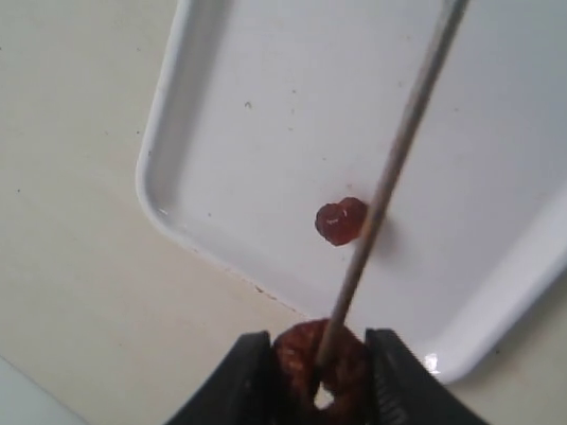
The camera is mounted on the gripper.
Question: Find: distance between gripper tips and the tray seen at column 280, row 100. Measure in centimeters. Number only.
Answer: 14.5

